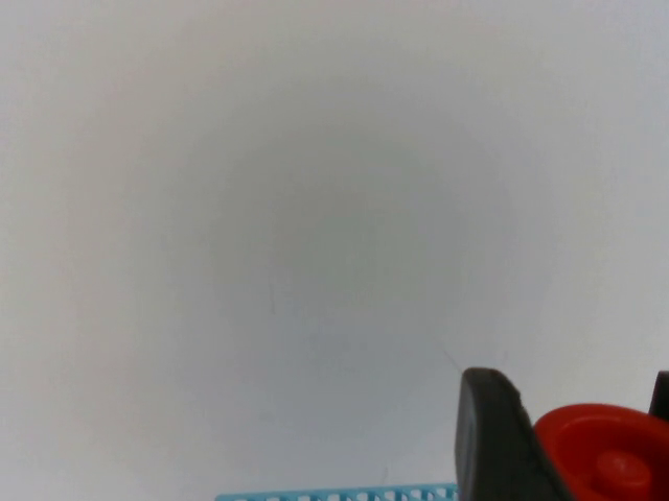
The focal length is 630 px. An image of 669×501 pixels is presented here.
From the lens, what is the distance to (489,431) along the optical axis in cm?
8.9

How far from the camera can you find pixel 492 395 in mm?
101

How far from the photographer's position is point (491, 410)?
0.10 meters

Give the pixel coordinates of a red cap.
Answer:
[613, 459]

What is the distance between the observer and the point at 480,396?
0.329ft
